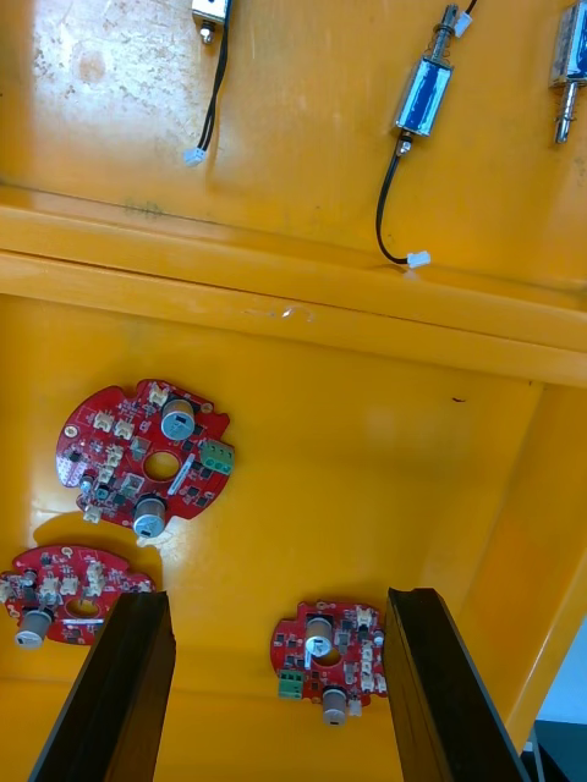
Q1. Camera-to-silver cylinder @ (149, 517) range?
Options: 25.3 centimeters | 43.0 centimeters
A1. 25.3 centimeters

Q2. Estimate the camera's range to the round red circuit board @ (357, 639).
Options: 30.3 centimeters | 61.3 centimeters
A2. 30.3 centimeters

Q3. Looking at the picture, what's the actual width of the silver cylinder @ (149, 517)?
Options: 3.1 centimeters | 1.5 centimeters
A3. 1.5 centimeters

